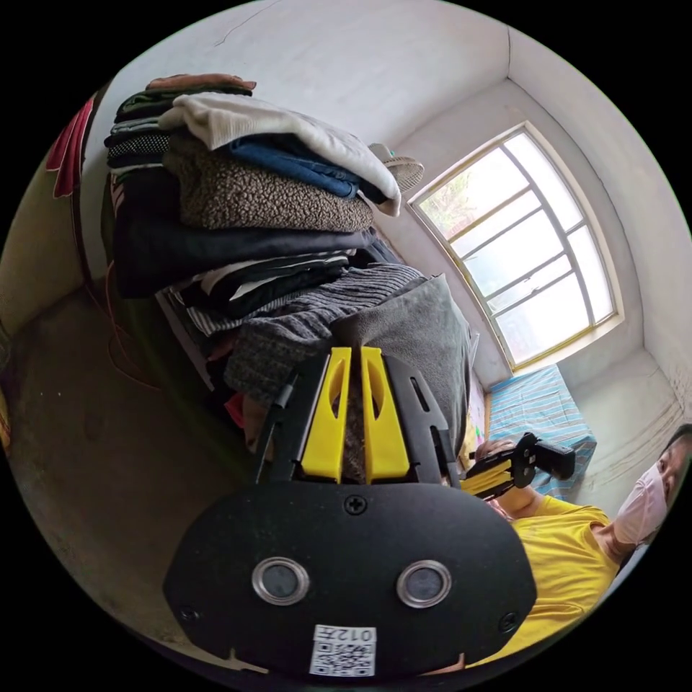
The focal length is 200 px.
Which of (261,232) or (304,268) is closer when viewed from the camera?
(261,232)

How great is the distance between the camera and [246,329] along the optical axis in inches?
8.70

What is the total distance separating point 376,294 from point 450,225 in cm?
245.1

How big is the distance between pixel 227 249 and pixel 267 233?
0.211 feet

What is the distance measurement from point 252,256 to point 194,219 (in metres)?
0.093

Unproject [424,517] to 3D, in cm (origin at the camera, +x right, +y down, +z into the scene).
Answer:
(2.1, 4.5, 4.2)

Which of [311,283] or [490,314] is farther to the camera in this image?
[490,314]

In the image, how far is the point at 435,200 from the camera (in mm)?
1858

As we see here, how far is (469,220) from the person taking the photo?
180.7 centimetres

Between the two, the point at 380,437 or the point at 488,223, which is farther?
the point at 488,223

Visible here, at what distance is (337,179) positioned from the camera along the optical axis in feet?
0.771

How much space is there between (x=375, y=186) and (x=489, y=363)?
8.867ft

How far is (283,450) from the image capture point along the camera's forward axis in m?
0.066

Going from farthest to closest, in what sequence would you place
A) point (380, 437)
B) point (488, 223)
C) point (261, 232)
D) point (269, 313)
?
point (488, 223) > point (269, 313) > point (261, 232) > point (380, 437)

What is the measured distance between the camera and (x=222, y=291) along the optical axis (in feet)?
0.773

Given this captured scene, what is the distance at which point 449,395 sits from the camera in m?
0.254

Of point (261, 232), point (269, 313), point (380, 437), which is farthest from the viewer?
point (269, 313)

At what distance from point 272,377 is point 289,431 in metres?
0.145

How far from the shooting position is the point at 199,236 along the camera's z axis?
6.50 inches

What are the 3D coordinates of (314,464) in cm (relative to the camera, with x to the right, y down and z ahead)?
(-1.2, 3.8, 6.3)

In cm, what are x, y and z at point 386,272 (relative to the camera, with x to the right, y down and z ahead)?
(7.8, -16.9, 40.2)

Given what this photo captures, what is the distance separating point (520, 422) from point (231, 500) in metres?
2.389

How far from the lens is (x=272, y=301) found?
338 mm
